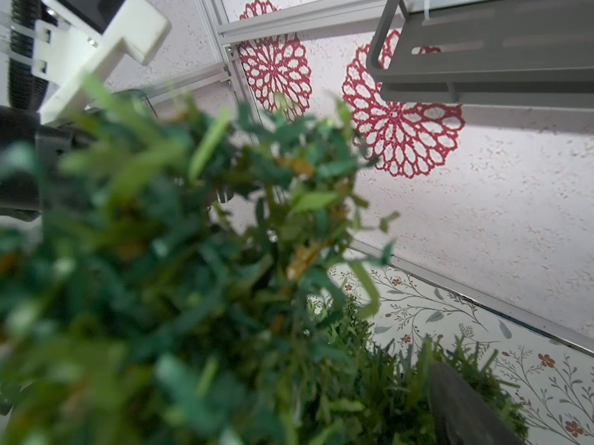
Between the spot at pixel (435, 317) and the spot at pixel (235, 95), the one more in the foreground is the spot at pixel (435, 317).
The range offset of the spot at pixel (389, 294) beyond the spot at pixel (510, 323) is 11cm.
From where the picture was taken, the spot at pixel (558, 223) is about 33cm away.
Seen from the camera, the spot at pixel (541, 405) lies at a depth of 31cm.
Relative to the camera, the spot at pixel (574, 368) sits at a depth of 32cm.
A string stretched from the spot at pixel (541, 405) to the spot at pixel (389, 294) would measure 25cm.
